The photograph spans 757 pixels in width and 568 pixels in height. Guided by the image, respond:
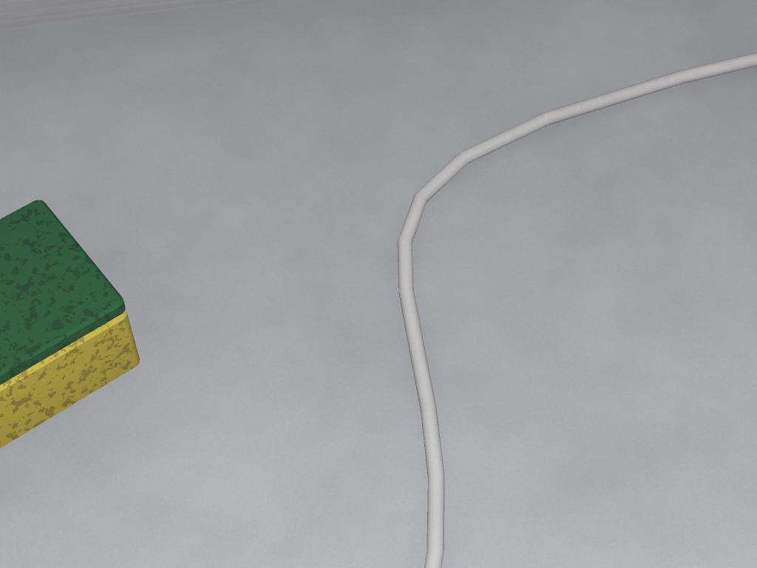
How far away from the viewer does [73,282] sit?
1.461 feet

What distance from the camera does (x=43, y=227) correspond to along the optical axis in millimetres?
459

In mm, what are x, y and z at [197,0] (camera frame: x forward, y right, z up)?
(574, -74, 117)

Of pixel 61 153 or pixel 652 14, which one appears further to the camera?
pixel 652 14

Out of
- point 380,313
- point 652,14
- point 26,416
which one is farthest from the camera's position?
point 652,14

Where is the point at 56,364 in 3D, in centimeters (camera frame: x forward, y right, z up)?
(44.0, -10.1, -2.6)

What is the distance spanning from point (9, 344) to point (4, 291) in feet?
0.068

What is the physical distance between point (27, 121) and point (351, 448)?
194 millimetres

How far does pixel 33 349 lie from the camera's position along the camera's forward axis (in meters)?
0.430

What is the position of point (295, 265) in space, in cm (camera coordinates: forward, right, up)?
(49.5, -3.0, 0.7)

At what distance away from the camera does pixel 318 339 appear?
1.561 ft

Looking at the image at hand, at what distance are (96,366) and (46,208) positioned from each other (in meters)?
0.056

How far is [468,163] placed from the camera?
520mm

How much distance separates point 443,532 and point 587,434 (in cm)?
6.0

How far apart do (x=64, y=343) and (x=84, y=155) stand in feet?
0.379

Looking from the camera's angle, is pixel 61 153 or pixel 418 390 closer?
pixel 418 390

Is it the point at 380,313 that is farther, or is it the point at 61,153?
the point at 61,153

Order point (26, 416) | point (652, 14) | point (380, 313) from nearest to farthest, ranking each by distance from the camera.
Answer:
point (26, 416)
point (380, 313)
point (652, 14)

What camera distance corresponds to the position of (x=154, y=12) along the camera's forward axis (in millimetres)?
575

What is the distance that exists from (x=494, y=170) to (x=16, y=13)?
20.6 cm

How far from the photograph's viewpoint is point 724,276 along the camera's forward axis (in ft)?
1.604

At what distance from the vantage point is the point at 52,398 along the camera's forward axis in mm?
450

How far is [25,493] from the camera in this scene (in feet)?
1.450
